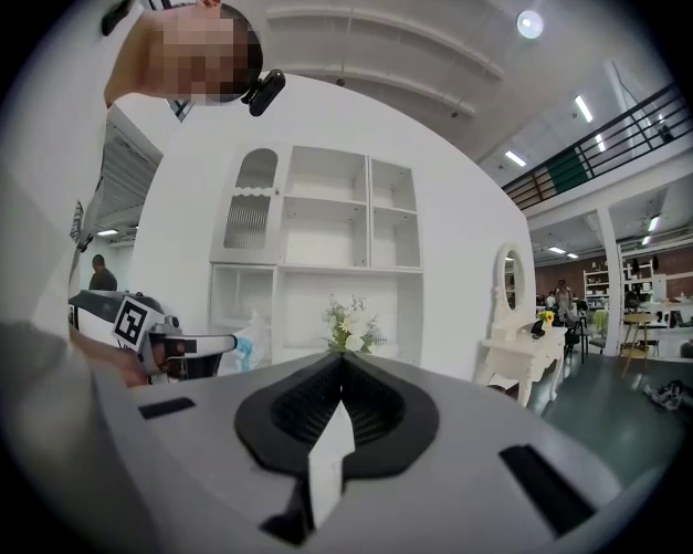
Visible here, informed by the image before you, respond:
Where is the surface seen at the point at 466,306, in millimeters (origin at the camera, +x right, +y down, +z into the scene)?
(929, 233, 1121)

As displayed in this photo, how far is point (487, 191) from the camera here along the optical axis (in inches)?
51.59

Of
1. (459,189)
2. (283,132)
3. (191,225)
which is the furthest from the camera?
(459,189)

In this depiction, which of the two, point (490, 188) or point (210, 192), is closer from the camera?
point (210, 192)

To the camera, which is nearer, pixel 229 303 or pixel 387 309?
pixel 229 303

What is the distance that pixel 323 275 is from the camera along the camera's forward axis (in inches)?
37.90

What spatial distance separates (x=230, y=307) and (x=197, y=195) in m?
0.875

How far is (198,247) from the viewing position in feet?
2.780

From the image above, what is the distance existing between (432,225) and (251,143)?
1.251m

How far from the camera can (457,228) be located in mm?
1156

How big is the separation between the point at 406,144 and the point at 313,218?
1087mm

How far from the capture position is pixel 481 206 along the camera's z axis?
125.5cm

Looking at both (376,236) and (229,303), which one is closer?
(229,303)

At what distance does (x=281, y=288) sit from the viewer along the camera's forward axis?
77.8 cm

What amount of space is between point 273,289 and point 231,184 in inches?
21.29

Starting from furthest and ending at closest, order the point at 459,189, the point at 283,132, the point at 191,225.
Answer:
the point at 459,189
the point at 283,132
the point at 191,225

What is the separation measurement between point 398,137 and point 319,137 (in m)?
0.679

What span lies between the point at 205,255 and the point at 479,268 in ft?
6.591

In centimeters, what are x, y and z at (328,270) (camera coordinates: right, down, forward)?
(-8.4, -3.1, 78.3)

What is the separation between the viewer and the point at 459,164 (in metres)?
1.267

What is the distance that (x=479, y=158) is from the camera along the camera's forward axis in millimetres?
3340

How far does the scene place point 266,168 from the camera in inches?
26.34

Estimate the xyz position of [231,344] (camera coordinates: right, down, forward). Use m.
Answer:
(-0.175, 0.104, 0.216)
